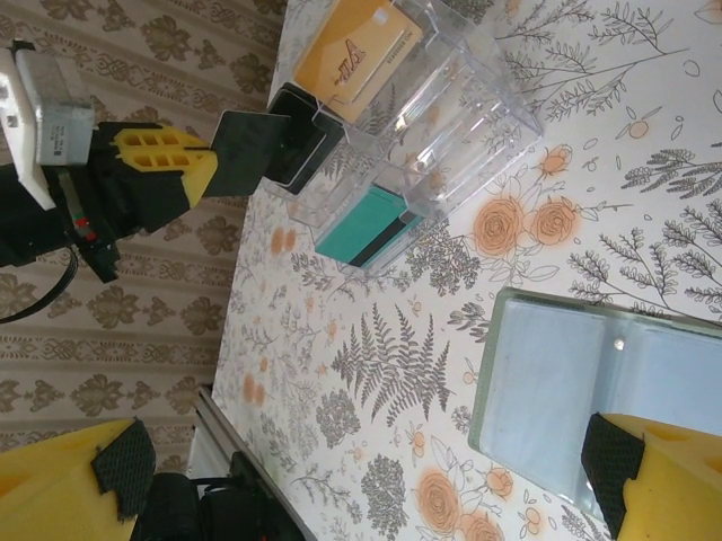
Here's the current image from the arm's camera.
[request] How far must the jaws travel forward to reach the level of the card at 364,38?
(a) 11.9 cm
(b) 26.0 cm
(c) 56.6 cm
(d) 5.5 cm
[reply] (b)
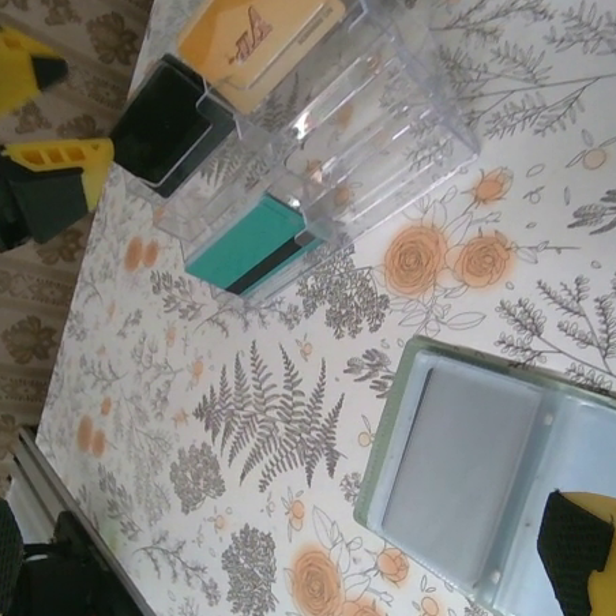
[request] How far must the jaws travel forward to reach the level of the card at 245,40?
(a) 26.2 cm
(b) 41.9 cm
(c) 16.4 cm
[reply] (a)
